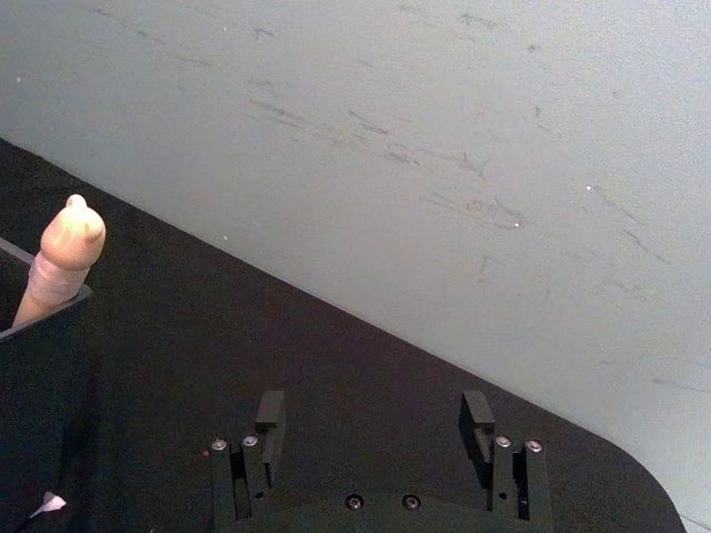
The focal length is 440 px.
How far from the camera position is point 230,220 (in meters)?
0.46

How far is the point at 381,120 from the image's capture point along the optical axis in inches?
15.12

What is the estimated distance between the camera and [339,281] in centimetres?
45.1

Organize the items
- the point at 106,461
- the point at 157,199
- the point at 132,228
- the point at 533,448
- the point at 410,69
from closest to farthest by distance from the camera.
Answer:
1. the point at 533,448
2. the point at 106,461
3. the point at 410,69
4. the point at 132,228
5. the point at 157,199

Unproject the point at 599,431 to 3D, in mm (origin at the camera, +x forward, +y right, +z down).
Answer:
(424, 241, 161)

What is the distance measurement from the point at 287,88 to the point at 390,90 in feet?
0.32

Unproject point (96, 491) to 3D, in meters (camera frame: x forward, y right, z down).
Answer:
(0.233, -0.138, 0.121)

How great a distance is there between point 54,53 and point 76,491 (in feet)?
1.46

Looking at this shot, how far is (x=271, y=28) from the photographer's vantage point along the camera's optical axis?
38.4cm

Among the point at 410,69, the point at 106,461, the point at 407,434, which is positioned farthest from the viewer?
the point at 410,69

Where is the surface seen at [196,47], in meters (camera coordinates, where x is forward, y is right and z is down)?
(0.410, -0.148, -0.208)

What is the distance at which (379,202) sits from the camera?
0.41 metres

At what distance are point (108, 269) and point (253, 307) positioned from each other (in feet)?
0.42

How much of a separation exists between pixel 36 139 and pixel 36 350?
471 mm

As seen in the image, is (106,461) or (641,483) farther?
(641,483)

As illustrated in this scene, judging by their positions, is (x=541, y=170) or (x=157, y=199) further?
(x=157, y=199)

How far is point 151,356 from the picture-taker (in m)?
0.31

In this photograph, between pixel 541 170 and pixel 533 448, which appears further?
pixel 541 170

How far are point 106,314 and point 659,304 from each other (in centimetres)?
44.9

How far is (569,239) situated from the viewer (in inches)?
14.63

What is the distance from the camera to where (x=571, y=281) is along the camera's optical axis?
0.38 metres

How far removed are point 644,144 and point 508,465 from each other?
30.9 centimetres

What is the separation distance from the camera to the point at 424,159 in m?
0.39
